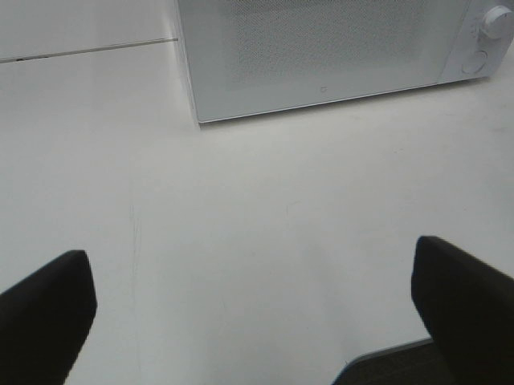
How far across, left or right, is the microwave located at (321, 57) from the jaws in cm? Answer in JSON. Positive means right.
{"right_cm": 8.7}
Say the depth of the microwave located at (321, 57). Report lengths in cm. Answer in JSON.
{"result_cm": 49.0}
